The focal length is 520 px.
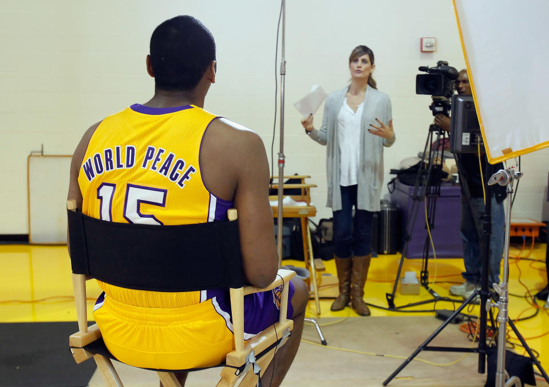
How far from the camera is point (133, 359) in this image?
1.32 metres

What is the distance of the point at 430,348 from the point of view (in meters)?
2.38

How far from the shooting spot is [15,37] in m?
4.90

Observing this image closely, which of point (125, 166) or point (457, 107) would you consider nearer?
point (125, 166)

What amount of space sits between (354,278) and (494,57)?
1843 millimetres

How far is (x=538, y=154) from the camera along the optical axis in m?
5.27

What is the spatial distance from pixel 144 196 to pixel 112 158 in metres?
0.13

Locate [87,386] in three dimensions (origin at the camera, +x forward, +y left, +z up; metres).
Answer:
(2.25, 0.81, -0.84)

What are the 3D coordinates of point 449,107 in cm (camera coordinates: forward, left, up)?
(293, -99, 49)

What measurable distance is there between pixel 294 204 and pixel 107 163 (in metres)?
2.22

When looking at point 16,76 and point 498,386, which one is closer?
point 498,386

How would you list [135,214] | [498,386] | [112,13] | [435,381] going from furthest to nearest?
[112,13]
[435,381]
[498,386]
[135,214]

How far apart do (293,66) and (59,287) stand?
2899mm

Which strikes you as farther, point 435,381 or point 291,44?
point 291,44

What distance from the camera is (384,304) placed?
3.39 metres

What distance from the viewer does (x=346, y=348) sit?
267 cm

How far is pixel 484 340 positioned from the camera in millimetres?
2219

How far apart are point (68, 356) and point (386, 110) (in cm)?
225

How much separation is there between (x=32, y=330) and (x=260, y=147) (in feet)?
7.43

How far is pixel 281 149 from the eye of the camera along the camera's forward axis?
268 cm

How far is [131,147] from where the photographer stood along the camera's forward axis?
4.10 ft

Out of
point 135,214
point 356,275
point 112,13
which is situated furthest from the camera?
point 112,13

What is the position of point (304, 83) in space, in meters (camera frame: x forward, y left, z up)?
(5.06, -0.29, 1.08)
